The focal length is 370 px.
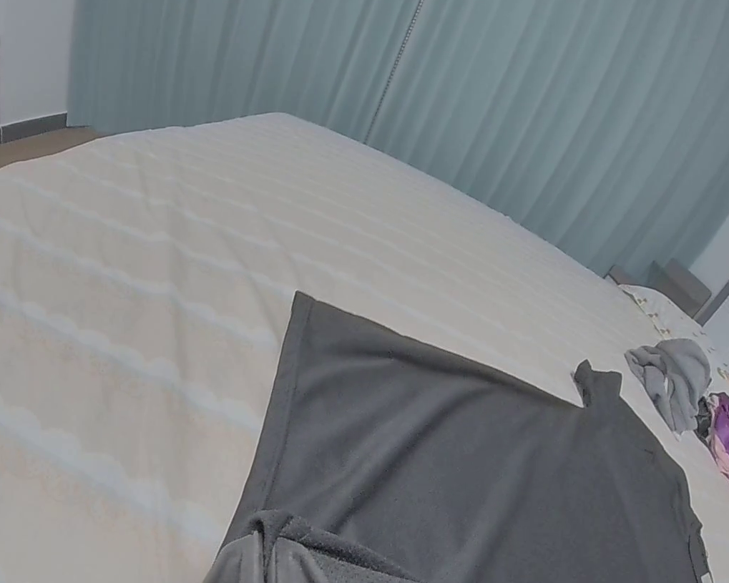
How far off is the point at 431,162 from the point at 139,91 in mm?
1489

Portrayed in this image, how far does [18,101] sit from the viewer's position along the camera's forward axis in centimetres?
129.3

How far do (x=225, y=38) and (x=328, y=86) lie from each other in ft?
1.729

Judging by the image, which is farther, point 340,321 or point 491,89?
point 491,89

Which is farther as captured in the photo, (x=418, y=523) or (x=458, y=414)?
(x=458, y=414)

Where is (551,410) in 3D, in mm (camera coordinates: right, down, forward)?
(214, 123, 395)

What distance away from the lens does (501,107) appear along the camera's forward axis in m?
1.489

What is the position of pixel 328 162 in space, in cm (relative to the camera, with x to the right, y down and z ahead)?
(-7.7, -30.3, 86.7)

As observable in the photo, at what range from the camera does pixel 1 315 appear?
0.581 ft

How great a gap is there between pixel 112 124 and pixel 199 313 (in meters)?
2.142

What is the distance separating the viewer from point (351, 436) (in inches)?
9.41

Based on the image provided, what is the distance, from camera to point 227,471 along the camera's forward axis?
7.16 inches

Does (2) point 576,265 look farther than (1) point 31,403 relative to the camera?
Yes

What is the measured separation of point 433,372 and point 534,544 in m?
0.167

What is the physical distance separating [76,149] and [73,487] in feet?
1.699

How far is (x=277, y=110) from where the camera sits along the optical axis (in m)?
1.595

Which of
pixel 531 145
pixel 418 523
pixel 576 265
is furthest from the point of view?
pixel 531 145

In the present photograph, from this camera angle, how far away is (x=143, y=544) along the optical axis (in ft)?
0.418

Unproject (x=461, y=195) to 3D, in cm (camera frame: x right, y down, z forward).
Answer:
(33.8, -33.0, 130.2)

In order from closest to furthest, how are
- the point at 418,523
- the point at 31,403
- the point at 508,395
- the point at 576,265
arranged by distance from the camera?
the point at 31,403 → the point at 418,523 → the point at 508,395 → the point at 576,265

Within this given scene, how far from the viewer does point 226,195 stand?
1.582 ft

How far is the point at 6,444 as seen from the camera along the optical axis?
0.401ft

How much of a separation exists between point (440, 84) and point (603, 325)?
113.2 cm
